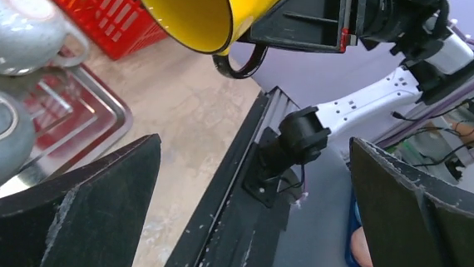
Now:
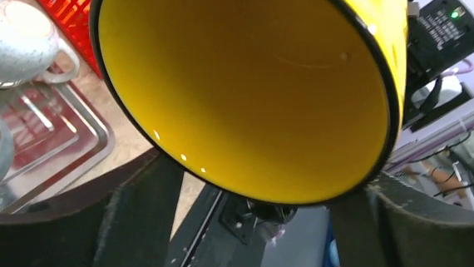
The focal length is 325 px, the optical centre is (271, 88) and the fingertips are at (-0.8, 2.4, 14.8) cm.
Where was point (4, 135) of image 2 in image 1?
[22, 117]
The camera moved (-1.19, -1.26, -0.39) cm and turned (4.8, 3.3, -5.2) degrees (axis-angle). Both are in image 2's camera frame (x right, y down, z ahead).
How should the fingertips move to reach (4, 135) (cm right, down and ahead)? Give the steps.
Match in image 1: (22, 117)
Lens distortion: small
With the camera's turn undone = (22, 117) rotated by (-4.8, -3.3, 5.2) degrees = (-14, 122)
Parallax in x = -14 - 4 = -18 px
Pixels from centre = -14 - 271 = -285 px
Depth = (focal length * move right - pixels from centre * move ahead) / parallax = (325 * (-1.19) - (-285) * (-0.39)) / (-18) = (-386.75 - 111.15) / (-18) = -497.9 / (-18) = 27.7 cm
Right of the camera ~ -23.1 cm
Down from the camera ~ 4.0 cm
Offset = (right, down, depth) - fingertips = (-23.1, 4.0, 27.7) - (-0.8, 2.4, 14.8) = (-22.3, 1.6, 12.9) cm
Between the fingers? no
